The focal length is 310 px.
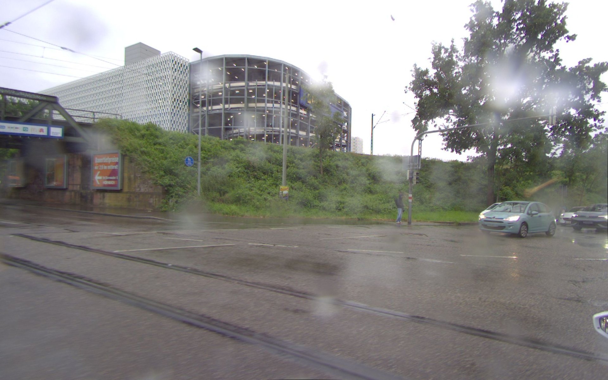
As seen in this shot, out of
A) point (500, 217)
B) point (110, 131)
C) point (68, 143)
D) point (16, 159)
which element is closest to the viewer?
point (500, 217)

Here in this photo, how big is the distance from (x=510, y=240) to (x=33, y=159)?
3937 cm

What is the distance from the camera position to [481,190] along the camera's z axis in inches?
1474

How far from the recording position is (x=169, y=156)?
23.4m

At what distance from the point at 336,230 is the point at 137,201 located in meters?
16.3

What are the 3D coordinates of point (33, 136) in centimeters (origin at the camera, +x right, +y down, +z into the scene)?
(-2171, -430, 2479)

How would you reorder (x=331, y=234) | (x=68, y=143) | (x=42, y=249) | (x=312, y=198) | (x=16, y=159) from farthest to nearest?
(x=16, y=159), (x=68, y=143), (x=312, y=198), (x=331, y=234), (x=42, y=249)

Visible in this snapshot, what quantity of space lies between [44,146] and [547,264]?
40.8 metres

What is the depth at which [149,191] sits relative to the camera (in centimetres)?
2127

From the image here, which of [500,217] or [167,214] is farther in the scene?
[167,214]

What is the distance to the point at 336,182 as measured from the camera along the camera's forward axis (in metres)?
28.3

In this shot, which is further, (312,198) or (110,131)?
(110,131)

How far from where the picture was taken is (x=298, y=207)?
20.1 metres

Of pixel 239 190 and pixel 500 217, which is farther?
pixel 239 190

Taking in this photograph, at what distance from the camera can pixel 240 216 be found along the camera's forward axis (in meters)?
19.1

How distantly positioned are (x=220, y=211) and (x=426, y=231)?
12.0m

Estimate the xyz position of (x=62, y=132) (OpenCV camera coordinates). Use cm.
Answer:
(-1978, -465, 2528)

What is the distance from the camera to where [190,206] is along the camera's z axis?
63.8 feet

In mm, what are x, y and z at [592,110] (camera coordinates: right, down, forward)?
(26466, -7269, 28828)

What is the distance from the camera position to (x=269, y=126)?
66373 mm

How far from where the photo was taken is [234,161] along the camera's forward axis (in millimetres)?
26588

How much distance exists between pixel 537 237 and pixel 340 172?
19.6 meters

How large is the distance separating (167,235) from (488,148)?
27.3 m
